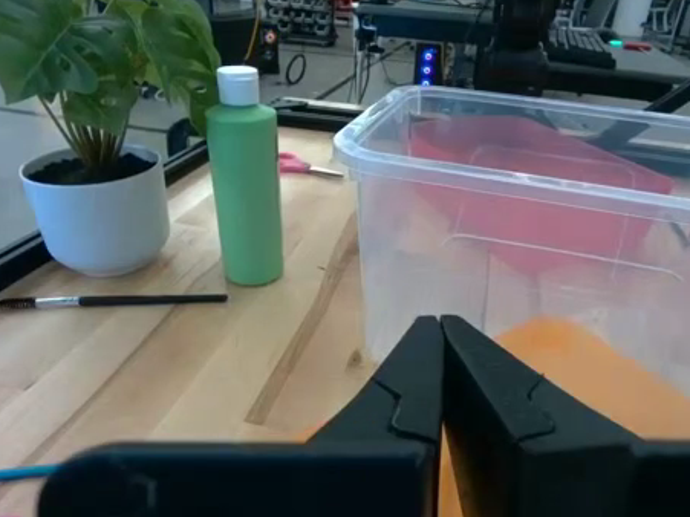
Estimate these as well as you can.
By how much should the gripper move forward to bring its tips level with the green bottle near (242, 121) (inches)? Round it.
10 inches

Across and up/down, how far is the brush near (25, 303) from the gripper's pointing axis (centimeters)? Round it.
Left by 28 centimeters / down by 11 centimeters

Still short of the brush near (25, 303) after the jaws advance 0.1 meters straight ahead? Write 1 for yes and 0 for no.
1

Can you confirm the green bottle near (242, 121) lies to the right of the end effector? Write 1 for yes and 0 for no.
0

